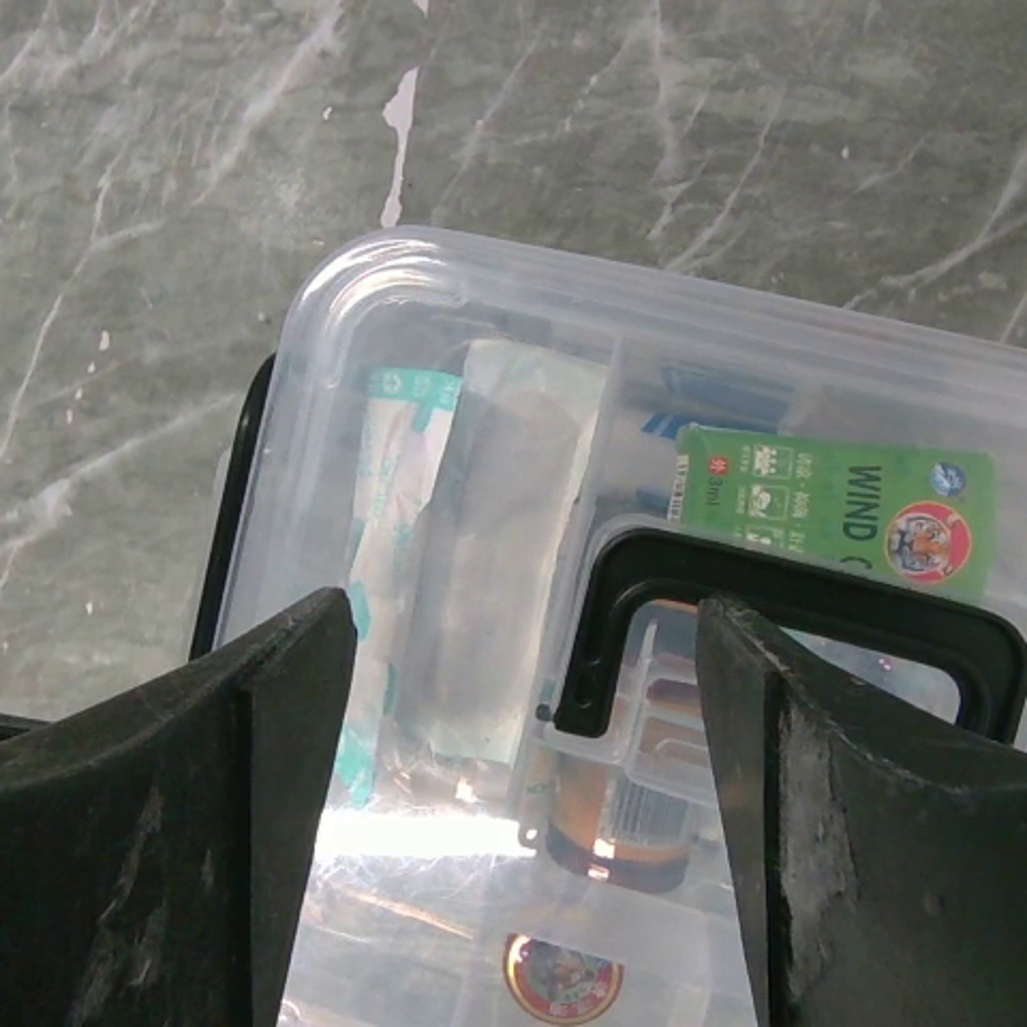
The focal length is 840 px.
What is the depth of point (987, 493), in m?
0.150
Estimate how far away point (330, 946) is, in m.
0.169
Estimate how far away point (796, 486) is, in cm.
15.4
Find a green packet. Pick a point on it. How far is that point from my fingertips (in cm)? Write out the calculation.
Where the fingertips would meet: at (537, 602), depth ≈ 14.9 cm
Green packet: at (897, 512), depth ≈ 15.2 cm
Ahead = object depth − fingertip depth = 15.2 − 14.9 = 0.3 cm
Right of the fingertips ≈ 6.5 cm
Down from the fingertips ≈ -1.6 cm
Straight-line distance = √(ahead² + right² + down²) = √(0.3² + 6.5² + (-1.6)²) = 6.7 cm
